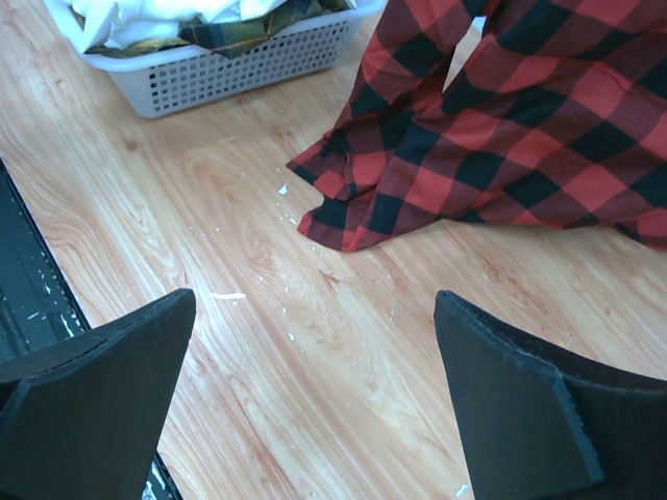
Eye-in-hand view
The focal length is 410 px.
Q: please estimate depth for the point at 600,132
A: approx. 36.7 centimetres
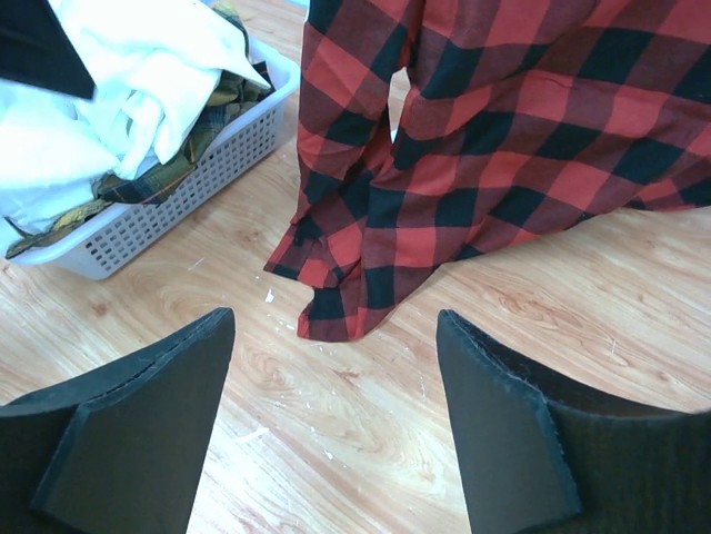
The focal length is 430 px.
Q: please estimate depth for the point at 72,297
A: approx. 44.9 centimetres
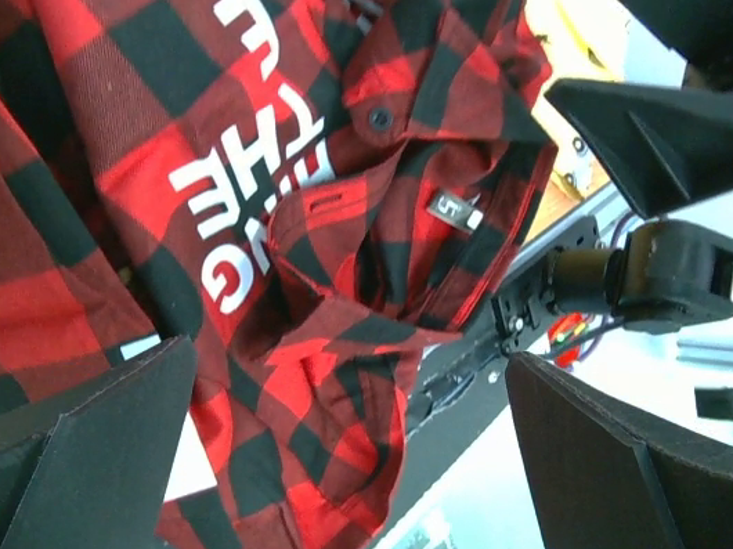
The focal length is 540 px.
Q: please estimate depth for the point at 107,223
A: approx. 20.8 centimetres
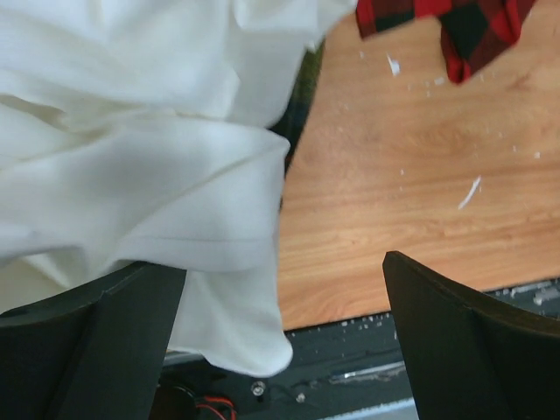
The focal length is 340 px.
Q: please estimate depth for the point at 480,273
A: approx. 34.5 centimetres
